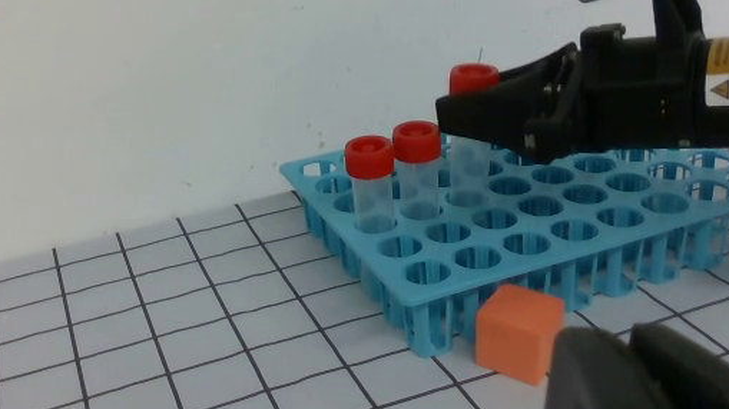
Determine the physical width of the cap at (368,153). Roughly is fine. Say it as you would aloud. Twenty-eight millimetres
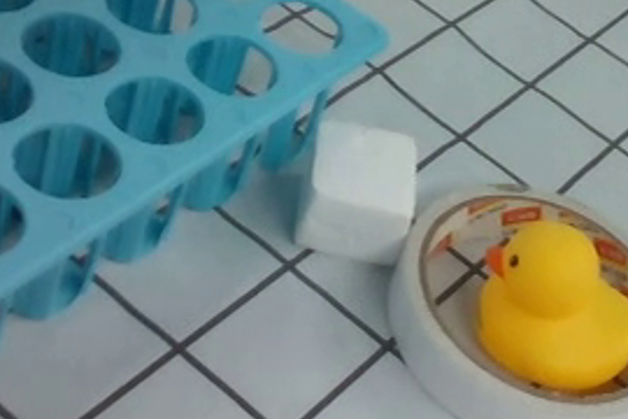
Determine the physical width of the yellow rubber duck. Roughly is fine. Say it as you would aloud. Forty millimetres
